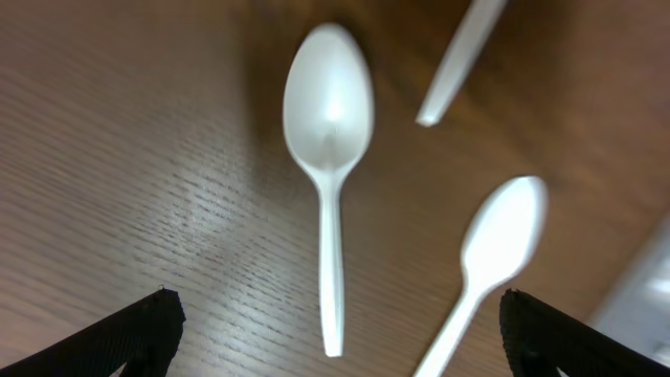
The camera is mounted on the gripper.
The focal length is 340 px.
far object pixel (514,24) vs pixel (474,246)	pixel (474,246)
distance from camera to pixel (205,139)	15 cm
pixel (147,221) z-depth	16 cm
depth at pixel (401,207)	17 cm
depth of pixel (316,296)	18 cm
